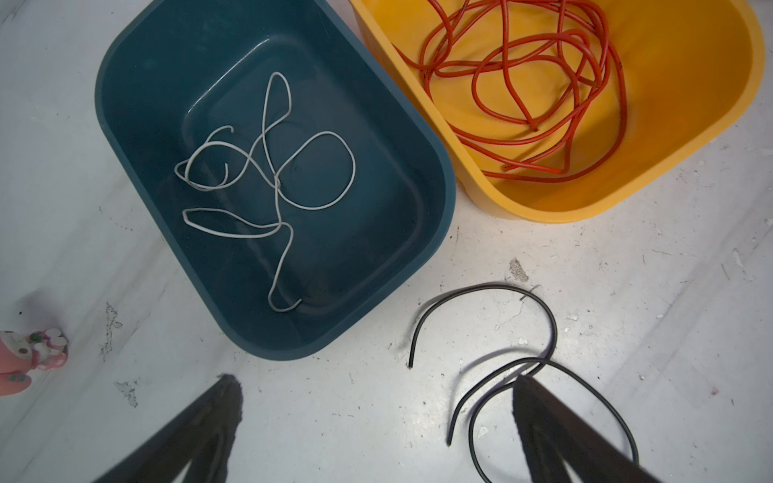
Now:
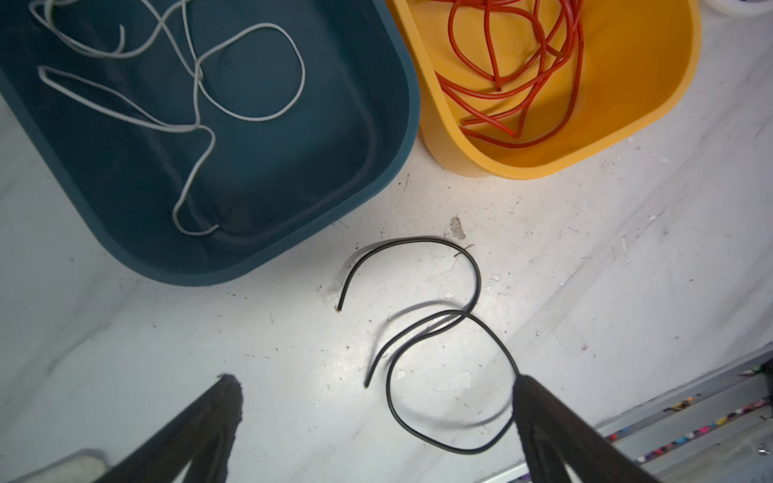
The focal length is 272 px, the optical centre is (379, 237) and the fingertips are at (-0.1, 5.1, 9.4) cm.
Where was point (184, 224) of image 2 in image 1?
[276, 304]
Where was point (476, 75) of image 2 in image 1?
[508, 123]
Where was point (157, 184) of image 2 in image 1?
[255, 273]
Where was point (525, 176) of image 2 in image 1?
[580, 216]
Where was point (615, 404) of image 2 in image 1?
out of view
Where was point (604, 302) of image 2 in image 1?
[729, 331]
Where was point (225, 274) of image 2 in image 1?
[314, 346]
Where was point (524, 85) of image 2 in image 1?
[562, 121]
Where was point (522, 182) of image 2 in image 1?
[577, 222]
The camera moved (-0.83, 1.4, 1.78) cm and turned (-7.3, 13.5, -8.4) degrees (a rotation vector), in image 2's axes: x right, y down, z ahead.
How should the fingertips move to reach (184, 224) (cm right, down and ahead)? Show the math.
In image 1: (276, 304)
Lens distortion: small, but non-square pixels can throw off triangulation
Estimated depth ≈ 17.1 cm
Right of the camera = (x - centre x) * depth / focal length = (184 - 379) * 17.1 / 272 = -12.3 cm
Down from the camera = (y - centre y) * depth / focal length = (224 - 237) * 17.1 / 272 = -0.8 cm
From the fingertips = (right, down, depth) - fingertips = (-12.3, -0.8, 17.1) - (-0.1, 5.1, 9.4) = (-12.2, -5.9, 7.7) cm
If I closed now, would that point be between the fingertips? no
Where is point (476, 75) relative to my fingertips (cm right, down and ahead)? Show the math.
In image 1: (508, 123)
Lens distortion: small, but non-square pixels can throw off triangulation
Estimated depth ≈ 20.4 cm
Right of the camera ≈ 7.3 cm
Down from the camera ≈ -11.4 cm
From the fingertips = (right, down, depth) - fingertips = (7.3, -11.4, 20.4) - (-0.1, 5.1, 9.4) = (7.4, -16.5, 11.0) cm
If I closed now, would that point be between the fingertips? no
